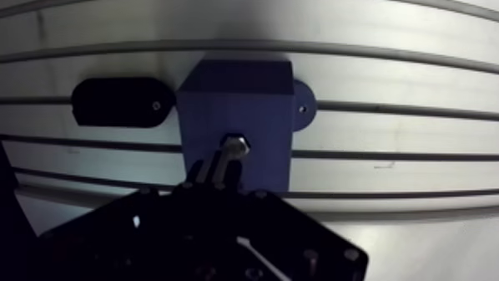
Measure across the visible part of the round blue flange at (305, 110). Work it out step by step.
True size: about 3.5 cm
Edges: (305, 84), (305, 126)
Size in the image = 126 - 84 = 42 px
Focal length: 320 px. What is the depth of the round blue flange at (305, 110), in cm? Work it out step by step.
Distance = focal length * true size / size in the image = 320 * 3.5 / 42 = 26.7 cm
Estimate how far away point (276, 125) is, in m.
0.203
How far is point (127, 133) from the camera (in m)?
0.288
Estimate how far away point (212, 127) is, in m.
0.204
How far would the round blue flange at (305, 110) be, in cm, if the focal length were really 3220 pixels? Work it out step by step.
Distance = focal length * true size / size in the image = 3220 * 3.5 / 42 = 268.3 cm
